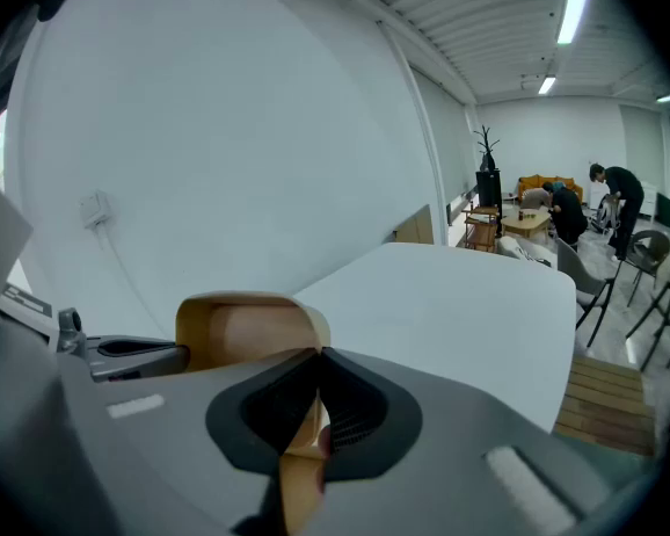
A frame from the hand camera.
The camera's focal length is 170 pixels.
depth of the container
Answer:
14.9 cm
